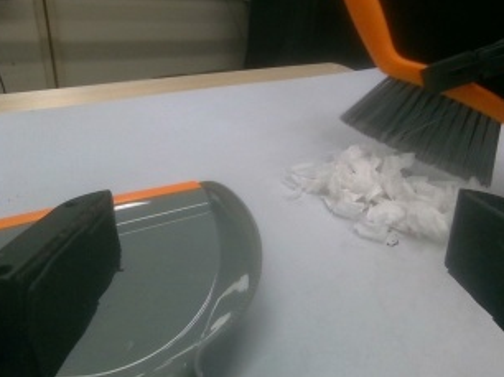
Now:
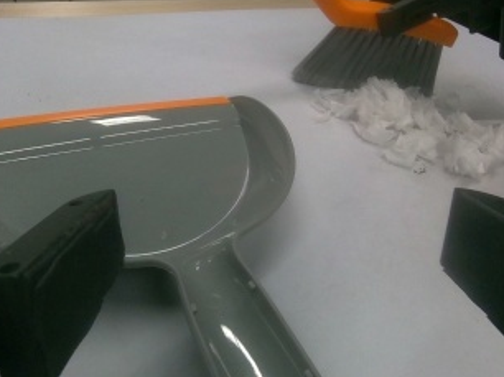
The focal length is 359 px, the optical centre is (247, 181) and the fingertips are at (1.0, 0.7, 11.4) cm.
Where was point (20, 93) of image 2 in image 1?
out of view
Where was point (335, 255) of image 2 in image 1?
[310, 350]
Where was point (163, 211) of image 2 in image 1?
[130, 317]
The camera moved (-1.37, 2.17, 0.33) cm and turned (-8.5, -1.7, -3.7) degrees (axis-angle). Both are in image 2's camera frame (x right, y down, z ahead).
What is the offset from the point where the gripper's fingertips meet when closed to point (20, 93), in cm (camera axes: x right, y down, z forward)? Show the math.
Match in image 1: out of view, so can't triangulate
Estimated depth ≈ 24.3 cm
Right of the camera ≈ -15.5 cm
Down from the camera ≈ -6.1 cm
Offset = (right, down, depth) − fingertips = (-15.5, -6.1, 24.3) − (1.0, 0.7, 11.4) = (-16.5, -6.8, 12.9) cm
If I closed now, would that point be between the fingertips? no
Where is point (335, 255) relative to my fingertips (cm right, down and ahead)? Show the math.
Match in image 1: (310, 350)
Lens distortion: small
Corrected for the turn = (310, 350) rotated by (8.5, 1.7, 3.7) degrees = (308, 293)
Disparity in y = 293 − 255 = 38 px
Pixels from centre = 293 − 181 = 112 px
Depth = (focal length × move down − pixels from centre × move ahead) / disparity = (359 × 2.17 − 112 × 0.33) / 38 = (779.03 − 36.96) / 38 = 742.07 / 38 = 19.5 cm
Right of the camera = (x − centre x) × depth / focal length = (335 − 247) × 19.5 / 359 = 4.8 cm
Down from the camera = (y − centre y) × depth / focal length = (255 − 181) × 19.5 / 359 = 4.0 cm
Offset = (right, down, depth) − fingertips = (4.8, 4.0, 19.5) − (1.0, 0.7, 11.4) = (3.8, 3.3, 8.1) cm
If I closed now, would that point be between the fingertips? no
